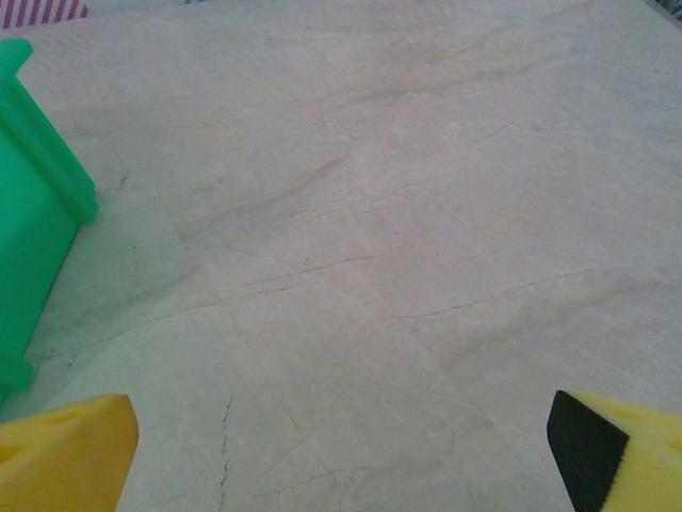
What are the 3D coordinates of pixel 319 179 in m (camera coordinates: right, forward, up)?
(-0.009, 0.224, 0.042)

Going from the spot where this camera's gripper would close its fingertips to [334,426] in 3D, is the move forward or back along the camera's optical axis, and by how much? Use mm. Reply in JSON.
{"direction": "forward", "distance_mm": 54}

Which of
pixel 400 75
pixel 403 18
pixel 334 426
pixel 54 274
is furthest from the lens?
pixel 403 18

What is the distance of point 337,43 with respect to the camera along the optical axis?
0.31 m

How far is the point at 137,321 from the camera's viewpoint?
0.18m

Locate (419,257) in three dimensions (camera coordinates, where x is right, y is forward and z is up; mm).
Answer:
(37, 187, 0)

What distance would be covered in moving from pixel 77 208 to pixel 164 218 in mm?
41

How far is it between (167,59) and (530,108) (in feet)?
0.87

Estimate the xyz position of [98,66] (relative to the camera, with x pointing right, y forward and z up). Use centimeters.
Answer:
(-18.6, 32.5, 14.9)

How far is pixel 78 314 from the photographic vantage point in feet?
0.61

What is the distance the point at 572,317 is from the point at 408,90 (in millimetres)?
174

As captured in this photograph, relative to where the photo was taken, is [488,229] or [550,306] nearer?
[550,306]

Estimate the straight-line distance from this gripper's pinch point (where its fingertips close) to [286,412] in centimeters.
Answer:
6.5

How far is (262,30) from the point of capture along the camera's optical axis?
0.34m

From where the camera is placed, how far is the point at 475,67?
27.8 cm

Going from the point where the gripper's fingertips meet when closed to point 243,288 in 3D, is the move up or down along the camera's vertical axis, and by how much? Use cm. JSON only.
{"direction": "up", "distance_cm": 2.1}

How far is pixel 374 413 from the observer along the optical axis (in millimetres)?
148

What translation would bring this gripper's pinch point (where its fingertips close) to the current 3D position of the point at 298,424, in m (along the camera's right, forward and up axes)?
(-0.015, 0.056, -0.024)

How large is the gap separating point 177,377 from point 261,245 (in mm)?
69

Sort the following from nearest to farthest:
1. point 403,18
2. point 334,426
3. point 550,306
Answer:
point 334,426 → point 550,306 → point 403,18

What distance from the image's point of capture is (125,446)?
91mm

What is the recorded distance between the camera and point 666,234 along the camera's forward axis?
0.18 meters

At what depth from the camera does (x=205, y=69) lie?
1.006 ft

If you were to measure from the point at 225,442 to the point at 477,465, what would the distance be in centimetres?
8.6

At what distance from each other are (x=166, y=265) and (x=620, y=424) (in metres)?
0.18

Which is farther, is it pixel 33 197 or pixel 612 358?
pixel 33 197
